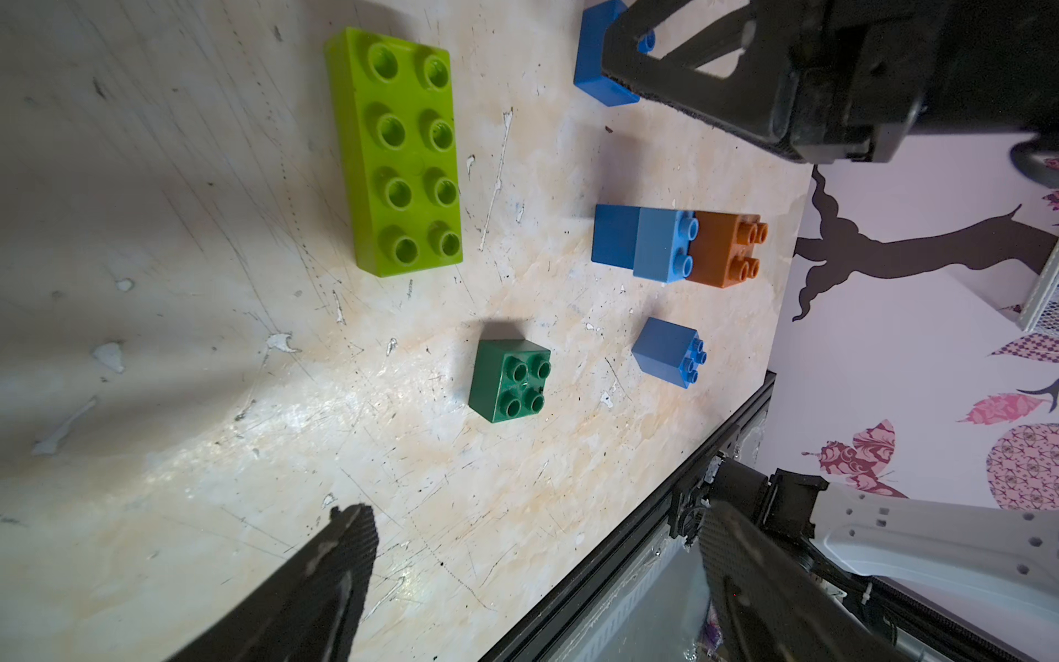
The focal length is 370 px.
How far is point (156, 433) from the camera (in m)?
0.102
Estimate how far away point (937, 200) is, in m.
0.531
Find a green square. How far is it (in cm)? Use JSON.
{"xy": [513, 364], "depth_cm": 16.4}
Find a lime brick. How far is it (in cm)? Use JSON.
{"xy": [391, 76], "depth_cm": 10.4}
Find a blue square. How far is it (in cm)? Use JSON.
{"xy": [667, 350], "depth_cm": 27.0}
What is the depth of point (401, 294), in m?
0.143
